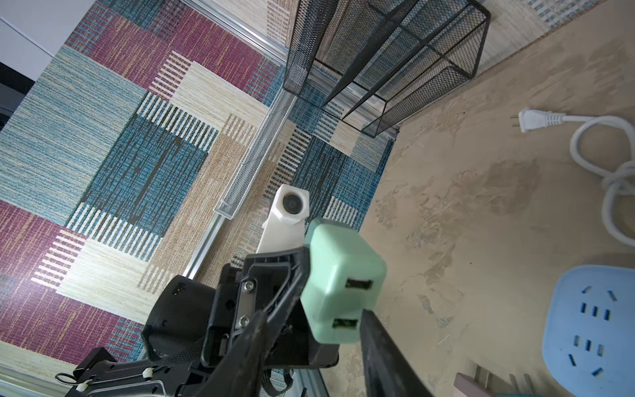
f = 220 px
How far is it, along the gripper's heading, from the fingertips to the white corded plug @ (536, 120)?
242 millimeters

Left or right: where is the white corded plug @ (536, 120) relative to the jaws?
Right

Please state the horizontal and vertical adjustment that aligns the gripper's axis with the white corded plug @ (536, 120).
299 millimeters right, 38 millimeters up

